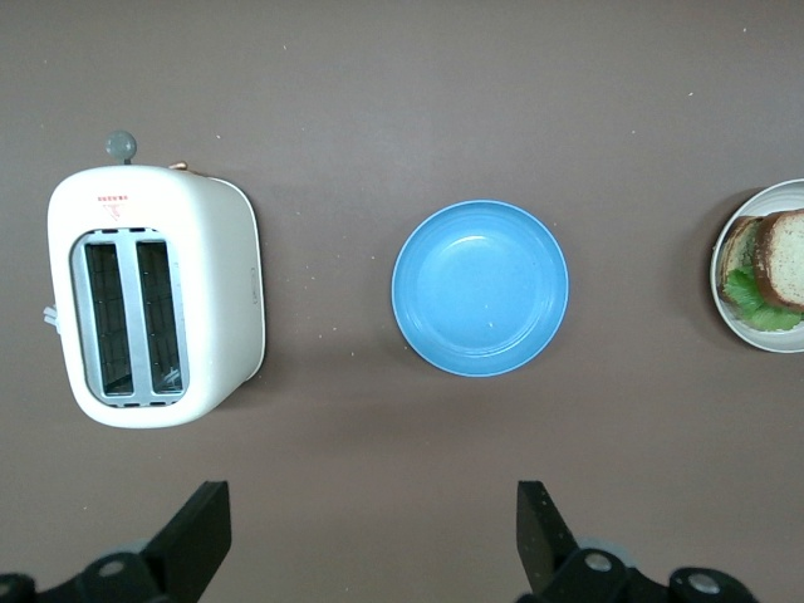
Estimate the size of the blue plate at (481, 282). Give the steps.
Actual span ≈ 19.9 cm
Edges: (480, 200), (480, 376)
Span in pixels = 376 - 200 = 176 px
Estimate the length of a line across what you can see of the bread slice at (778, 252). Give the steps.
Actual span ≈ 9.8 cm
Edges: (778, 212), (778, 305)
Span in pixels = 305 - 212 = 93 px
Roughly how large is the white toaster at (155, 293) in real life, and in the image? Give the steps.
Actual span ≈ 21.5 cm
Edges: (154, 167), (158, 425)
Span in pixels = sqrt((158 - 154)^2 + (425 - 167)^2) = 258 px
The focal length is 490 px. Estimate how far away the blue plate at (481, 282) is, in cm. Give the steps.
Depth = focal length * actual span / span in pixels = 490 * 19.9 / 176 = 55.4 cm
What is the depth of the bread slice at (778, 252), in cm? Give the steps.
Depth = focal length * actual span / span in pixels = 490 * 9.8 / 93 = 51.6 cm
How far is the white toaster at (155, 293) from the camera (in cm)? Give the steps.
Depth = focal length * actual span / span in pixels = 490 * 21.5 / 258 = 40.8 cm
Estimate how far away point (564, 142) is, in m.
0.55
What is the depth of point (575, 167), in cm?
55.1
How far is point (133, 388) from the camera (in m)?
0.41
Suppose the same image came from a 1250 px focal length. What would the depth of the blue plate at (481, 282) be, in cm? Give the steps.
Depth = focal length * actual span / span in pixels = 1250 * 19.9 / 176 = 141.3 cm
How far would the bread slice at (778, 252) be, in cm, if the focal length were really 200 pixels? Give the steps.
Depth = focal length * actual span / span in pixels = 200 * 9.8 / 93 = 21.1 cm
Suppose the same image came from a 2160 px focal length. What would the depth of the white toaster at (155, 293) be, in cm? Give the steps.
Depth = focal length * actual span / span in pixels = 2160 * 21.5 / 258 = 180.0 cm
